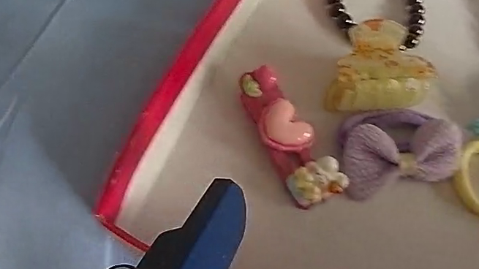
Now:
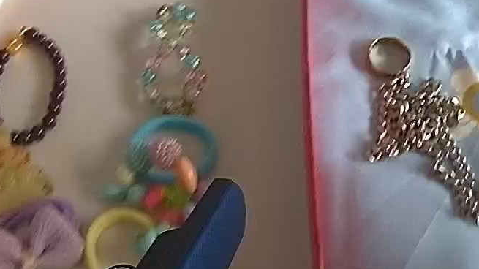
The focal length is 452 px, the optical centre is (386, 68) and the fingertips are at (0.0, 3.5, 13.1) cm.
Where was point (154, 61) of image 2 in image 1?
out of view
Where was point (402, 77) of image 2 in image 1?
out of view
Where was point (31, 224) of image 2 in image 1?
[417, 130]
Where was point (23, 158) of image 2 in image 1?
[424, 65]
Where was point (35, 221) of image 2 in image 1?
[426, 128]
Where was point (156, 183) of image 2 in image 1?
out of view
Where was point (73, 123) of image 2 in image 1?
[433, 51]
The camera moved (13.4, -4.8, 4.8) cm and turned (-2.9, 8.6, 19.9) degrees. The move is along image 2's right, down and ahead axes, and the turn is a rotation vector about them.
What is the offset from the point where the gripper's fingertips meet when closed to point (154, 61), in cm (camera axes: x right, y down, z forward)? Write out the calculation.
Same point in image 1: out of view, so can't triangulate
Depth by eye ≈ 20.7 cm
Right of the camera ≈ -11.7 cm
Down from the camera ≈ -0.3 cm
Offset = (right, down, depth) - fingertips = (-11.7, -0.3, 20.7) - (0.0, 3.5, 13.1) = (-11.7, -3.8, 7.6) cm
Between the fingers? no
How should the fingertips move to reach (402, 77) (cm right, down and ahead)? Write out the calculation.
Same point in image 1: out of view, so can't triangulate
Depth by eye ≈ 23.0 cm
Right of the camera = (x - centre x) · depth / focal length = (402 - 386) · 23.0 / 452 = 0.8 cm
Down from the camera = (y - centre y) · depth / focal length = (77 - 68) · 23.0 / 452 = 0.5 cm
Offset = (right, down, depth) - fingertips = (0.8, 0.5, 23.0) - (0.0, 3.5, 13.1) = (0.8, -3.0, 9.9) cm
Between the fingers? no
